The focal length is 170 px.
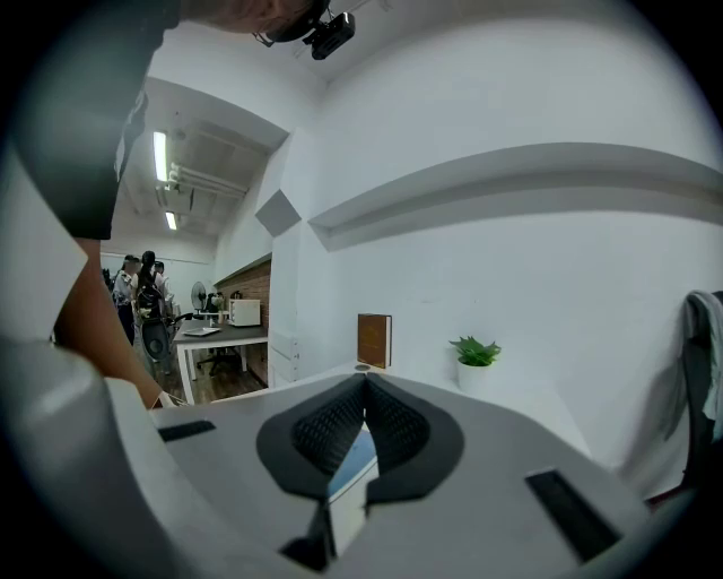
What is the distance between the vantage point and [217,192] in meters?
2.218

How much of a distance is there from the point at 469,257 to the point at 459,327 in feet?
0.822

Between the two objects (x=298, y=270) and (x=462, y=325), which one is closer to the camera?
(x=462, y=325)

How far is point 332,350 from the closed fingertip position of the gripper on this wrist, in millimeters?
905

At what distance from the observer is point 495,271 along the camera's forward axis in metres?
0.487

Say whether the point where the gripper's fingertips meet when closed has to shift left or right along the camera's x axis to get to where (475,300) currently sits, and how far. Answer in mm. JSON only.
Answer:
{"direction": "right", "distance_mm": 382}

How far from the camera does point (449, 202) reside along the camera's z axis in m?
0.591

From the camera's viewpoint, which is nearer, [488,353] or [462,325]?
[488,353]

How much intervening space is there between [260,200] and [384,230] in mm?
894

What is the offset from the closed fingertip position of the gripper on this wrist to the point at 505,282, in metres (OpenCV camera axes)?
(0.463, -0.076, 0.359)

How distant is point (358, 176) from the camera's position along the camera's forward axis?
26.62 inches

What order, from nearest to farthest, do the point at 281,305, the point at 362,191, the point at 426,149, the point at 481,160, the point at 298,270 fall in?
the point at 481,160 < the point at 426,149 < the point at 362,191 < the point at 298,270 < the point at 281,305

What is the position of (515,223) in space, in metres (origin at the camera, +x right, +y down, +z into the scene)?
(0.504, -0.222, 0.442)

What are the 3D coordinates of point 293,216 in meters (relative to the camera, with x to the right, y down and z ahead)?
(-0.419, -0.422, 0.901)

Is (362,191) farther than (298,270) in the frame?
No

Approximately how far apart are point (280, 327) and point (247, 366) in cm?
184.1

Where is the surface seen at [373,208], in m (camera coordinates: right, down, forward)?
(0.038, -0.395, 0.789)

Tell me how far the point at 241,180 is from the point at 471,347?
3883 millimetres

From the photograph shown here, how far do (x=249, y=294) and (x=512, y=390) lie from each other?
8.663 ft

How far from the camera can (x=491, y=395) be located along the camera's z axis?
418 mm

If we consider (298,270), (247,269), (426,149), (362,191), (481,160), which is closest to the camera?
(481,160)

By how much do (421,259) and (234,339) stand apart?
4.596ft

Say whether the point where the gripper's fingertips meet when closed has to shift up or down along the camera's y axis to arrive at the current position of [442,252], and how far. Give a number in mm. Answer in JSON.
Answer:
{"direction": "up", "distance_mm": 191}

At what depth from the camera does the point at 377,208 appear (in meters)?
0.789

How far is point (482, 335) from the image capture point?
0.499m

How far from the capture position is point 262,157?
1.995 metres

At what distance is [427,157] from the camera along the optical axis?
483 mm
